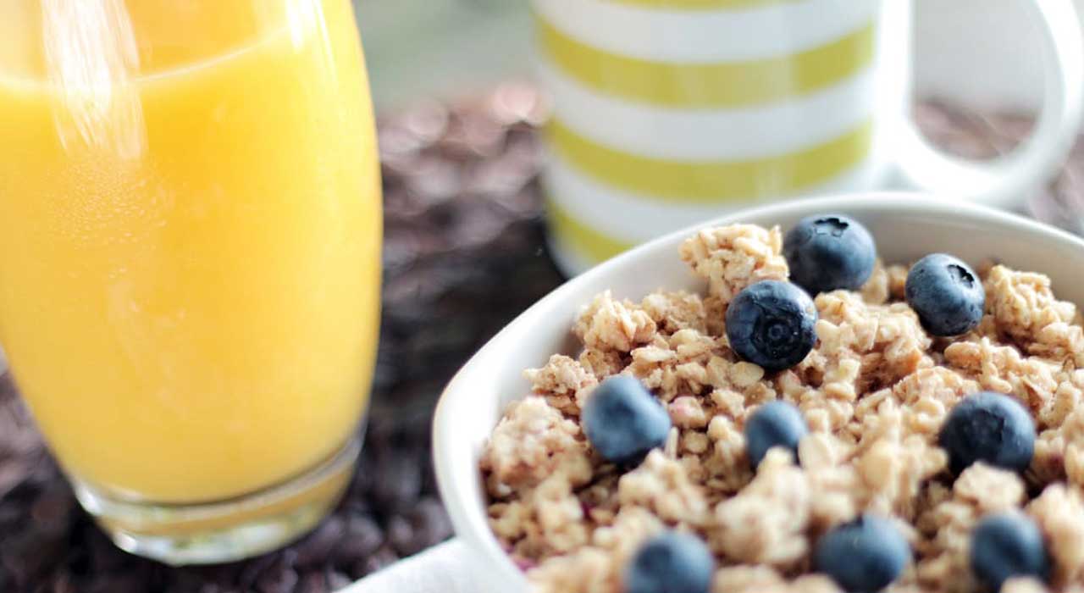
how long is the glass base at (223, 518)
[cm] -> Maybe 4.7 centimetres.
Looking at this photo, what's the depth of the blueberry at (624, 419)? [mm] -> It's about 315 millimetres away.
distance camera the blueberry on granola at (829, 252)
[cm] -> About 34.8 centimetres.
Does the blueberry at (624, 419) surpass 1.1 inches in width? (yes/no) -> No.
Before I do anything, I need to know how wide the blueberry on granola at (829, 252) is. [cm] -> Approximately 1.6 centimetres.
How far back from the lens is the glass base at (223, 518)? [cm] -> Close to 40.7 centimetres.
